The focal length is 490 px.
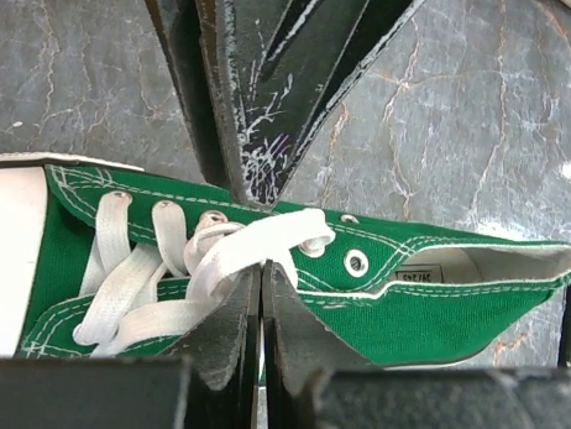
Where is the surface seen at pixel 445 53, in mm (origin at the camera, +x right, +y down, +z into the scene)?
(101, -101, 308)

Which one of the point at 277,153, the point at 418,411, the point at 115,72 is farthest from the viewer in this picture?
the point at 115,72

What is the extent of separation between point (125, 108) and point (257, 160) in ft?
0.42

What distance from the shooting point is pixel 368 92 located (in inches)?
10.93

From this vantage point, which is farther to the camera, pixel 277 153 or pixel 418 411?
pixel 277 153

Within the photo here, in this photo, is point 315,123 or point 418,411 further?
point 315,123

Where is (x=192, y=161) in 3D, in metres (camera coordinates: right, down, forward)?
(-0.044, -0.025, 0.228)

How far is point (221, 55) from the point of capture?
0.10 metres

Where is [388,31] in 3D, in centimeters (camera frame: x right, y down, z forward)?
(2.5, -4.5, 11.9)

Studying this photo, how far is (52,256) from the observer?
6.16 inches

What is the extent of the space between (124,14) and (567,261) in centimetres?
22.7

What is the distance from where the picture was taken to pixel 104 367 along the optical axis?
1.31 inches

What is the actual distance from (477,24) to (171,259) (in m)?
0.28

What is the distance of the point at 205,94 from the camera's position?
12.3cm

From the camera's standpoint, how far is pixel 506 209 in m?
0.29

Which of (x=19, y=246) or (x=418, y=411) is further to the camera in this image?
(x=19, y=246)

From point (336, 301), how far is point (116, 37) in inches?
6.57

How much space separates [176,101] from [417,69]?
0.15 meters

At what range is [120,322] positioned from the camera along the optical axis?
0.14m

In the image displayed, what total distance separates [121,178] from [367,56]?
0.10 meters

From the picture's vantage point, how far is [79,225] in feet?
0.53

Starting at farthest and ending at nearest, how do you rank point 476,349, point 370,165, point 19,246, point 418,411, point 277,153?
1. point 370,165
2. point 476,349
3. point 19,246
4. point 277,153
5. point 418,411

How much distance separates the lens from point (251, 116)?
113mm
